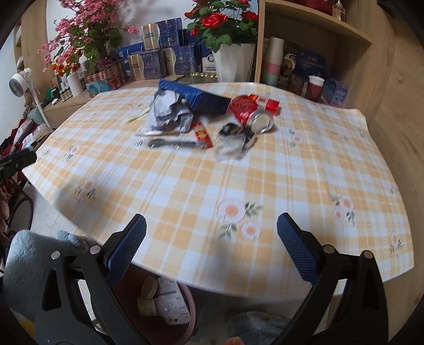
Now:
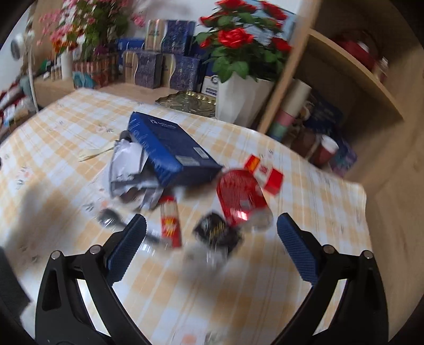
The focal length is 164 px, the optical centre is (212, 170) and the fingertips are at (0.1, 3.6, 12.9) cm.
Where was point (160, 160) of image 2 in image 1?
[188, 92]
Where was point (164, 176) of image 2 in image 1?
[192, 100]
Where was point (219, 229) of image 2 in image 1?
[236, 129]
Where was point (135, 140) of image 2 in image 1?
[168, 90]
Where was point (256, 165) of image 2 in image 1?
[256, 98]
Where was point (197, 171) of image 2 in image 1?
[214, 98]
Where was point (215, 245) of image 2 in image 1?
[236, 136]
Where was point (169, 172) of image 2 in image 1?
[195, 96]
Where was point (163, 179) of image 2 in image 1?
[192, 102]
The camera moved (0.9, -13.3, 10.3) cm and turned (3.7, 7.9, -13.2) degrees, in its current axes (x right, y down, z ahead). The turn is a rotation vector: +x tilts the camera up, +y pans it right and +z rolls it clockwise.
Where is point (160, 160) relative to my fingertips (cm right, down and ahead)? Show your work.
Match in image 1: (188, 92)
Lens distortion: too large to triangulate
Depth by eye: about 19.4 cm
Right of the camera = (x - centre x) * depth / focal length = (160 - 212) * 19.4 / 164 = -6.2 cm
Down from the camera = (y - centre y) * depth / focal length = (160 - 170) * 19.4 / 164 = -1.2 cm
From the fingertips = (right, down, depth) - fingertips = (-6.2, -1.2, 19.4) - (0.1, 3.6, 12.9) = (-6.3, -4.8, 6.5) cm
Between the fingers? no
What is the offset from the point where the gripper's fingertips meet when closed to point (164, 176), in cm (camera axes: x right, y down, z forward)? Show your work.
Match in image 1: (192, 100)
Lens distortion: too large to triangulate
Depth by eye: about 19.7 cm
Right of the camera: about -5.9 cm
Down from the camera: about 0.8 cm
From the fingertips = (right, down, depth) - fingertips = (-5.9, 0.8, 19.7) - (0.1, 3.6, 12.9) = (-6.0, -2.8, 6.8) cm
Between the fingers? no
